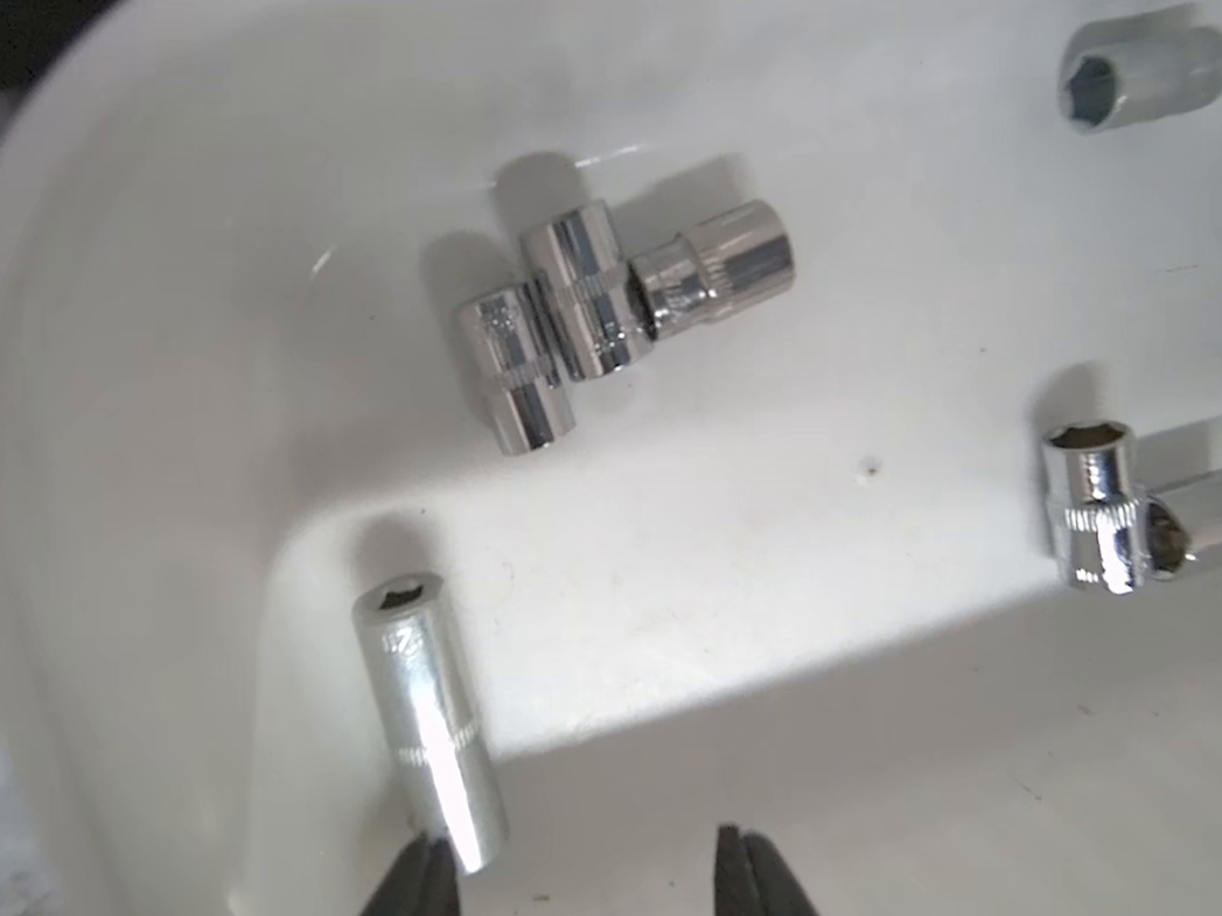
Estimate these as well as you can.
(1) The long socket — how wide is it in reality (centimetres)?
Solution: 1.6
(2) What does the long socket measure lengthwise (centimetres)?
Solution: 5.3
